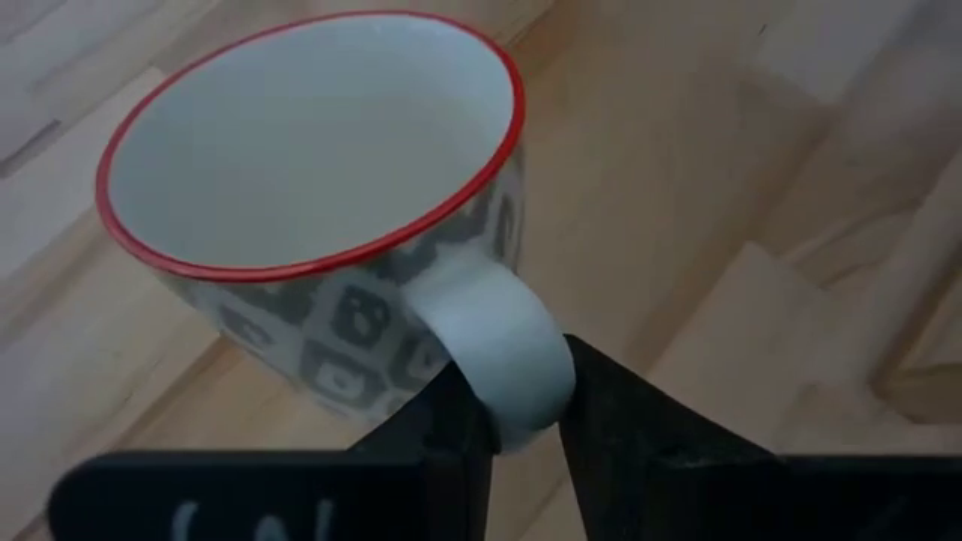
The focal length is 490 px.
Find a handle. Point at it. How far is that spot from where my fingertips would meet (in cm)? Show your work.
Where the fingertips would meet: pixel (529, 359), depth ≈ 11.0 cm
Handle: pixel (475, 305), depth ≈ 8.3 cm
Forward = object depth - fingertip depth = 8.3 - 11.0 = -2.7 cm
Right of the fingertips ≈ -1.2 cm
Down from the fingertips ≈ -1.4 cm
Straight-line distance = √(forward² + right² + down²) = √((-2.7)² + (-1.2)² + (-1.4)²) = 3.3 cm
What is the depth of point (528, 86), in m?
0.231
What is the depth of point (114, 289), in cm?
20.4
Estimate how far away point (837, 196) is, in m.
0.207
